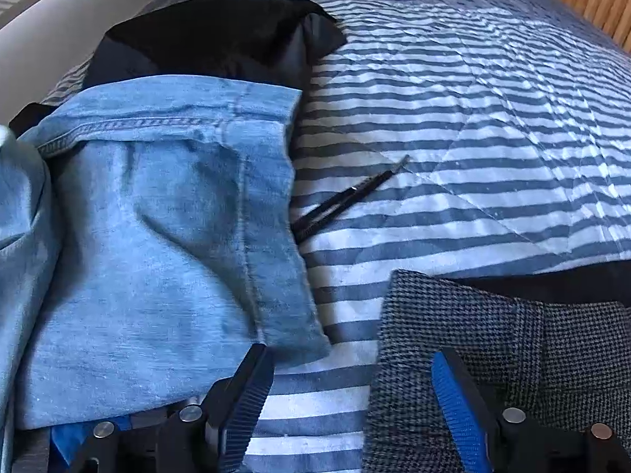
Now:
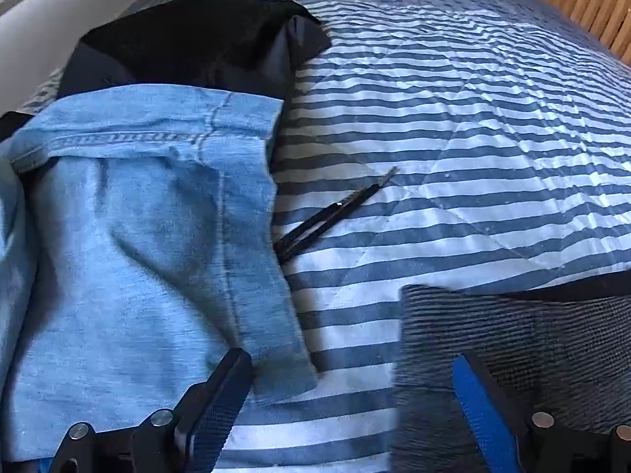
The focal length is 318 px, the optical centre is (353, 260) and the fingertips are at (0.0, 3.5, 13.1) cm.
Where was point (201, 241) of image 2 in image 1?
[222, 219]
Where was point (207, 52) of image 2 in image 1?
[225, 46]
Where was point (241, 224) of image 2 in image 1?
[260, 204]
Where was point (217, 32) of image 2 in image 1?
[235, 29]
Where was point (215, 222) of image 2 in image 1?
[236, 202]
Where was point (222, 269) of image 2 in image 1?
[242, 245]
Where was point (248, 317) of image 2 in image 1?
[265, 289]
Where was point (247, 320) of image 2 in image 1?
[263, 291]
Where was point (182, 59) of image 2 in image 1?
[202, 53]
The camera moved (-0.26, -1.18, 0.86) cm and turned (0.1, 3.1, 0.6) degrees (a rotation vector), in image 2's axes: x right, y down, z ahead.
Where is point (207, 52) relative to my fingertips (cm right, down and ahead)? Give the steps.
In image 1: (225, 46)
Lens distortion: too large to triangulate
Estimated depth ≈ 17.5 cm
Right of the camera ≈ -10.5 cm
Down from the camera ≈ -15.0 cm
From the fingertips = (right, down, depth) − fingertips = (-10.5, -15.0, 17.5) − (0.0, 3.5, 13.1) = (-10.5, -18.5, 4.4) cm
Between the fingers? no
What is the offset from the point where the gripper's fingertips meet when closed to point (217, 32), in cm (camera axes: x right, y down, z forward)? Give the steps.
In image 1: (235, 29)
Lens distortion: too large to triangulate
Estimated depth ≈ 18.6 cm
Right of the camera ≈ -10.7 cm
Down from the camera ≈ -17.9 cm
From the fingertips = (right, down, depth) − fingertips = (-10.7, -17.9, 18.6) − (0.0, 3.5, 13.1) = (-10.7, -21.4, 5.5) cm
Between the fingers? no
